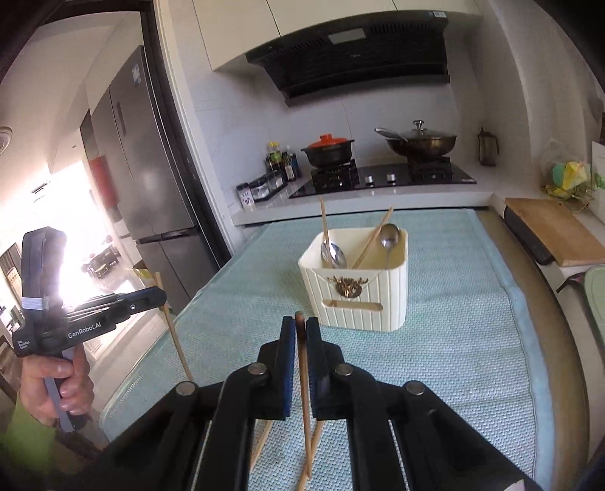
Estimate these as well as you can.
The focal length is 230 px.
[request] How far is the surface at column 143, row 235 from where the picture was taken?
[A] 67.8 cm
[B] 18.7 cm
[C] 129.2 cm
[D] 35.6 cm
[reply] [C] 129.2 cm
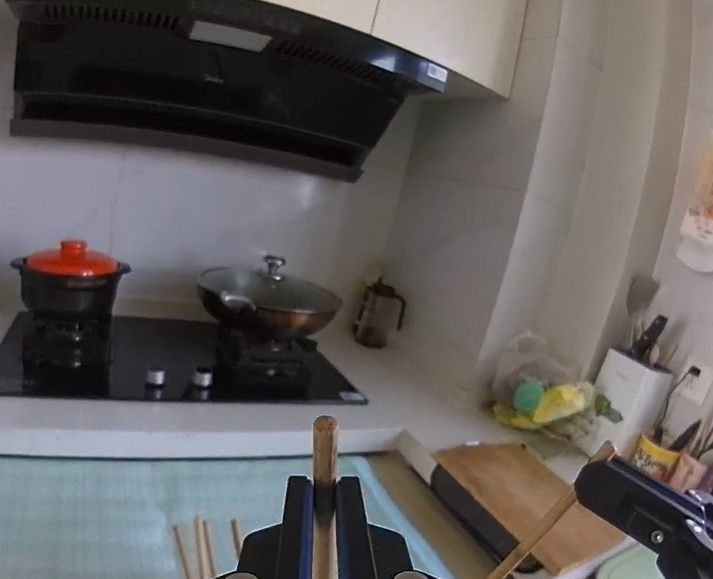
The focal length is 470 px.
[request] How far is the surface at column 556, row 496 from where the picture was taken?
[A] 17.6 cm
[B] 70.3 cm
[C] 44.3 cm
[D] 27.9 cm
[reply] [B] 70.3 cm
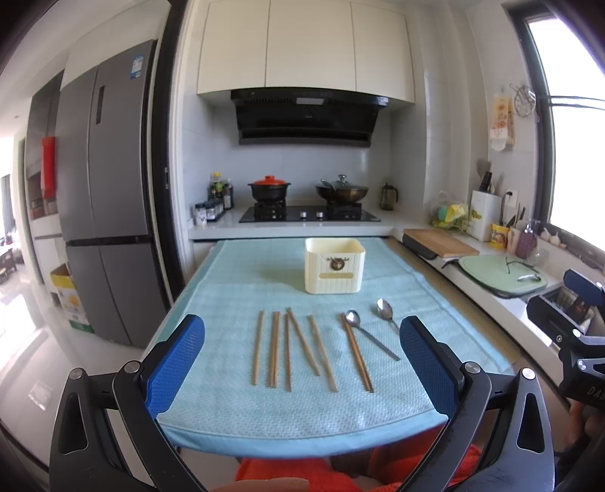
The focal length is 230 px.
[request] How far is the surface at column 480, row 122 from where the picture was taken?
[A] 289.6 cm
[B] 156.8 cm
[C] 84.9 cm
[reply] [C] 84.9 cm
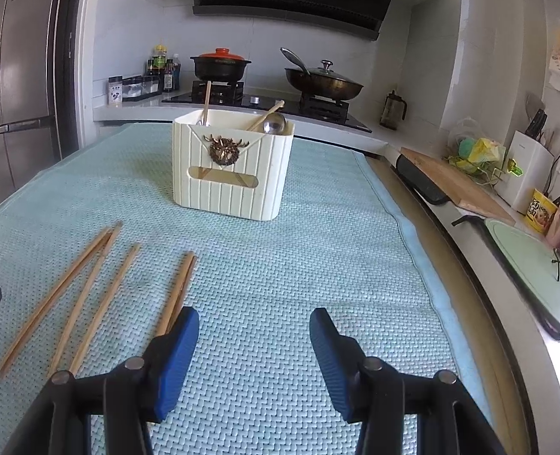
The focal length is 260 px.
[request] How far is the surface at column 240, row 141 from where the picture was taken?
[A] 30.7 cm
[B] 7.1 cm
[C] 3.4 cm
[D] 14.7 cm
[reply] [A] 30.7 cm
